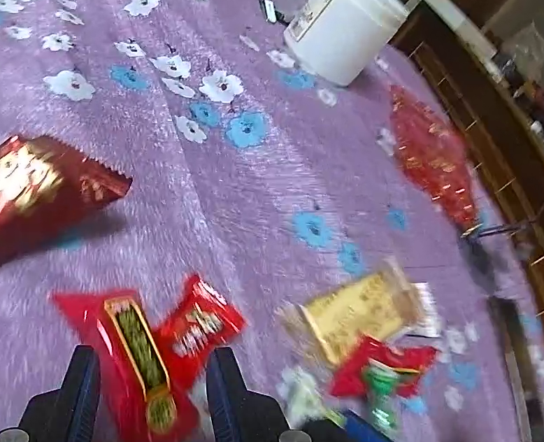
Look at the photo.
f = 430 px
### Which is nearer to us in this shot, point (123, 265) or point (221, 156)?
Point (123, 265) is closer.

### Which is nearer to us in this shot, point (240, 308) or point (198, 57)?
Point (240, 308) is closer.

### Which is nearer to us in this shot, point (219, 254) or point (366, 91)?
Point (219, 254) is closer.

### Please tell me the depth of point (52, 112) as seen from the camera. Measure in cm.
Around 18 centimetres.

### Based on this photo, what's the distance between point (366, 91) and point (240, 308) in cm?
Approximately 34 centimetres.

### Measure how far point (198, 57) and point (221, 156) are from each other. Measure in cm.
8 centimetres or so.

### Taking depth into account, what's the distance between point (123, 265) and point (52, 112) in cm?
Close to 9 centimetres.

